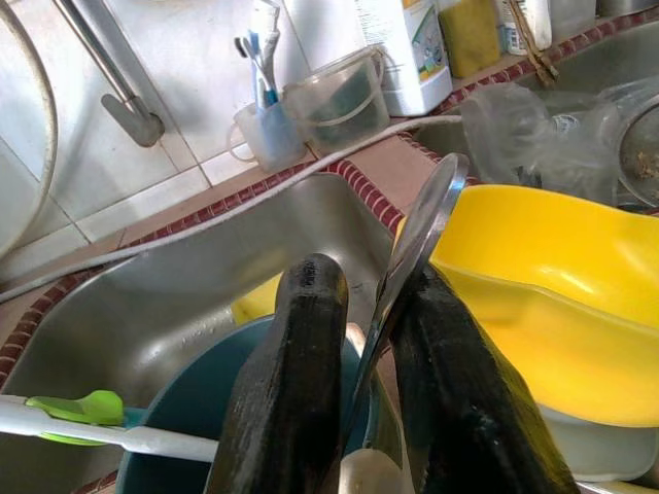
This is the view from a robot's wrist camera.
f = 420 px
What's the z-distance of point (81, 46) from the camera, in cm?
47.2
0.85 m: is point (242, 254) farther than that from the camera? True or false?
false
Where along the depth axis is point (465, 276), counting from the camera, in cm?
13.1
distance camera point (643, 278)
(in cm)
19.0
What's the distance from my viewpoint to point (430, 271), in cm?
8.8
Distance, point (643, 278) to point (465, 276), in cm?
11.7
